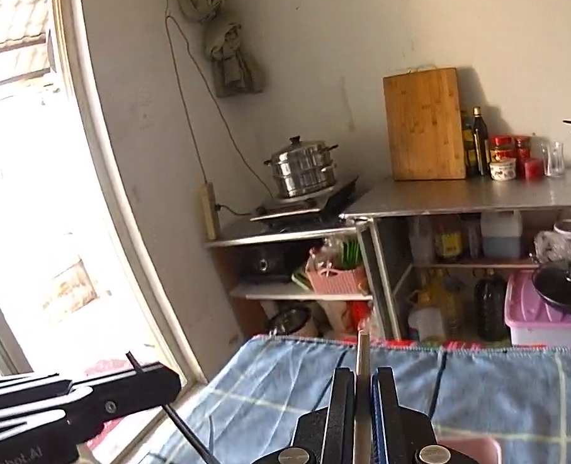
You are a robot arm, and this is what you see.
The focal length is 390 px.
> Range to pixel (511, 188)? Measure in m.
Estimated at 1.113 meters.
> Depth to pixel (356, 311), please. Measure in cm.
Roughly 165.1 centimeters.
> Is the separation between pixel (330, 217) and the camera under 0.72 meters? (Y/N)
N
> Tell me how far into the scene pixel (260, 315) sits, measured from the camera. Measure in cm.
It's about 184.4 centimeters away.
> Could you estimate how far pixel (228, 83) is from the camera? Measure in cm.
Estimated at 173.2 centimeters.
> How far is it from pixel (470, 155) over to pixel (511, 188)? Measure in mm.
290 millimeters
